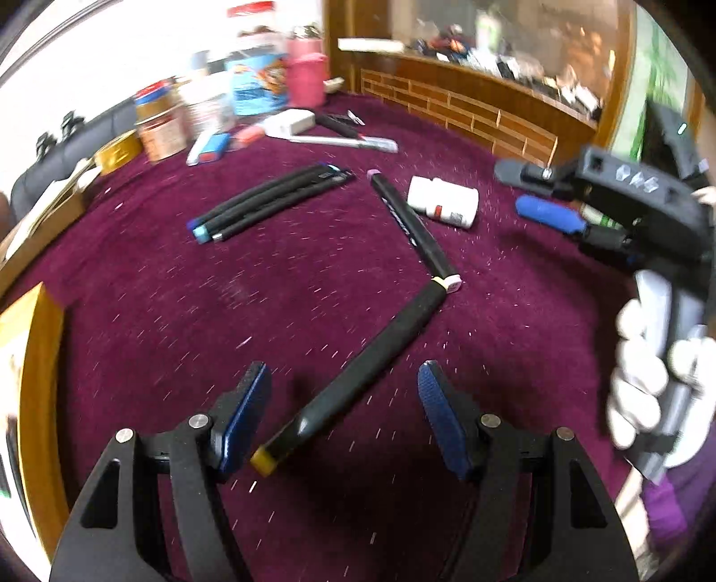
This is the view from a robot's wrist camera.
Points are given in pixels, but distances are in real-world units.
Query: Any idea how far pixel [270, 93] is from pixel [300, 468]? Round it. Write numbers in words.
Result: forty-seven centimetres
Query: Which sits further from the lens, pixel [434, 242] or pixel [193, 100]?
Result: pixel [193, 100]
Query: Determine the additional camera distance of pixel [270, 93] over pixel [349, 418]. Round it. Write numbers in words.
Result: twenty-one centimetres
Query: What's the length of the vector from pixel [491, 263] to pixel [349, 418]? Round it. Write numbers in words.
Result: fifteen centimetres
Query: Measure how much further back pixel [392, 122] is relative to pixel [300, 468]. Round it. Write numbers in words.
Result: twenty-three centimetres
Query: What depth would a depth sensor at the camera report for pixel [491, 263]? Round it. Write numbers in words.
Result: nineteen centimetres
